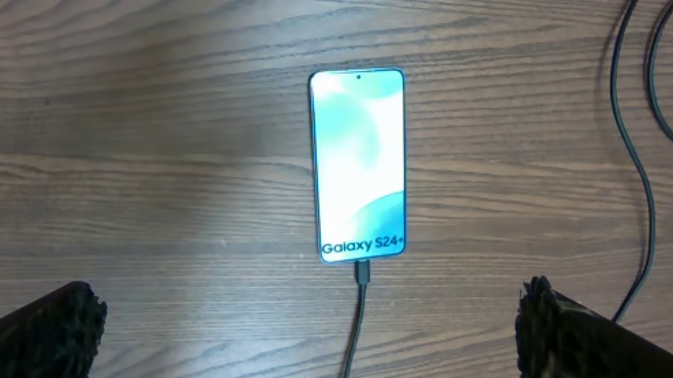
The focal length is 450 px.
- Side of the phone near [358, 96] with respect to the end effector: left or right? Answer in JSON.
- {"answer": "right"}
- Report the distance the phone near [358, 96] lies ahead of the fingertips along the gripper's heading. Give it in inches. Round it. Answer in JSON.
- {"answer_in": 10}
